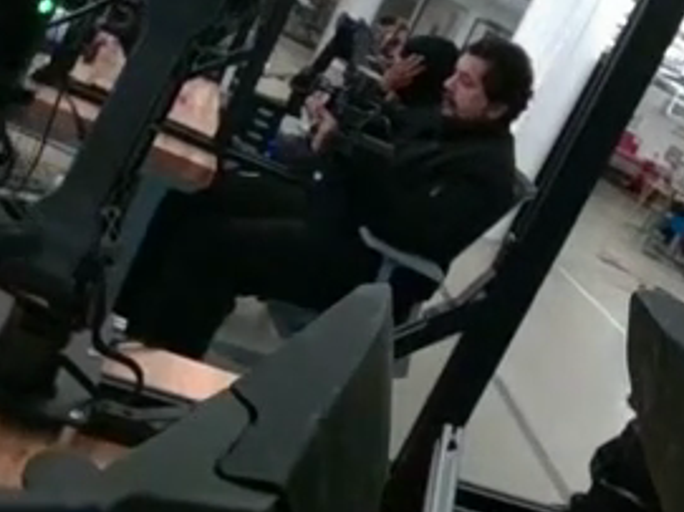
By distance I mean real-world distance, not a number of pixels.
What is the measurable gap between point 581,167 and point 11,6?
18.60 inches

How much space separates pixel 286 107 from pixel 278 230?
1.960 feet

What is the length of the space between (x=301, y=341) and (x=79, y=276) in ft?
1.98

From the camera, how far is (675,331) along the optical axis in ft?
0.29

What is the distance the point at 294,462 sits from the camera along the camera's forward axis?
0.06 meters

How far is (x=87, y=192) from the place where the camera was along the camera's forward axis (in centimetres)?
65.0

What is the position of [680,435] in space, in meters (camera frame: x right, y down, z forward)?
(0.037, 0.019, 0.086)

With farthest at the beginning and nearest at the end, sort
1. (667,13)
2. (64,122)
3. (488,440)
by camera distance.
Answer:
(488,440)
(64,122)
(667,13)

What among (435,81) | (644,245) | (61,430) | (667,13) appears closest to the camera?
(667,13)

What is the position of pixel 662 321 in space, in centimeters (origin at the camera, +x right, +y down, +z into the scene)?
(3.7, 0.8, 9.1)

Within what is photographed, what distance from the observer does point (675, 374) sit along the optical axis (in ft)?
0.28

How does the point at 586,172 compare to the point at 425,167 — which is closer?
the point at 586,172

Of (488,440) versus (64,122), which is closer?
(64,122)

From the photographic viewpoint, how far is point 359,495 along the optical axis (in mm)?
84

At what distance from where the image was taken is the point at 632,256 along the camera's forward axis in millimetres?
4995

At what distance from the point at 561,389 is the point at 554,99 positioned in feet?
5.81

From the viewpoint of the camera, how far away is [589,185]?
70.7cm

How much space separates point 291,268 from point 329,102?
0.48 metres

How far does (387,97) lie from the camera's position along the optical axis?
2.23 meters

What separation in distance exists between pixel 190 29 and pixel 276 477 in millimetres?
605

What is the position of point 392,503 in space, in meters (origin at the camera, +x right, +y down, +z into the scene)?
(0.051, 0.235, 0.799)

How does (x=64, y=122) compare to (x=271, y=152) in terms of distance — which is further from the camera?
(x=271, y=152)

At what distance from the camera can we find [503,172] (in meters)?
2.05
